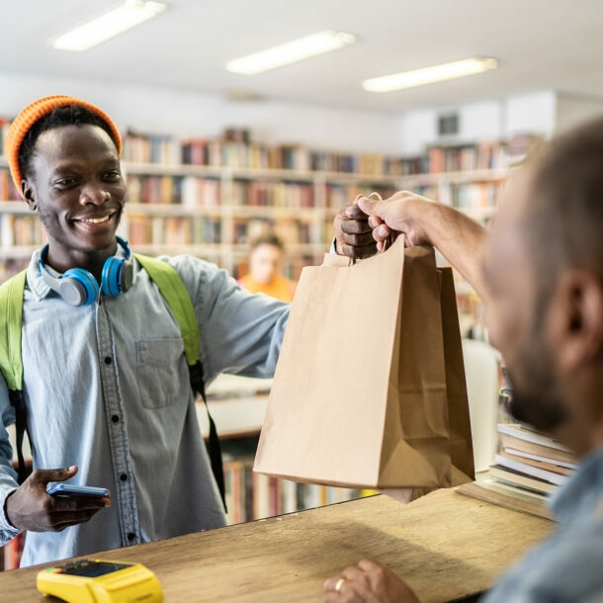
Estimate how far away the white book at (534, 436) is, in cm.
134.1
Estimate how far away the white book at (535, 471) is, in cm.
133.9
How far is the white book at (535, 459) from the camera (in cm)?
133.3
